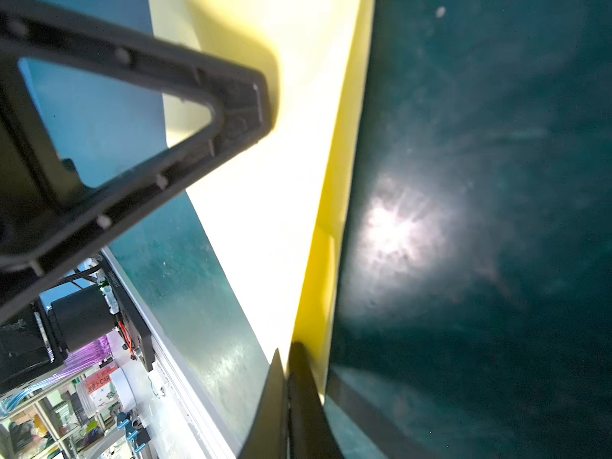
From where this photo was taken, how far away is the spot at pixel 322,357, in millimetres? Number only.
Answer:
84
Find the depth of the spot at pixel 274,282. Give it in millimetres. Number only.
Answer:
93
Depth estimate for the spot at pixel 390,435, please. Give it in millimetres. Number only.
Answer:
80
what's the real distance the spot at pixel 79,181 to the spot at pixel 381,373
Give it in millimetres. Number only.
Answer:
94
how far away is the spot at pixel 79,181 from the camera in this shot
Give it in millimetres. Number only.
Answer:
62
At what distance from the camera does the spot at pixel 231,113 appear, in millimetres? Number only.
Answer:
64
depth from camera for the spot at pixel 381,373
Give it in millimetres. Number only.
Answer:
74
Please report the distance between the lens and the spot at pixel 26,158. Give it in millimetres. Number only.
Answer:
55
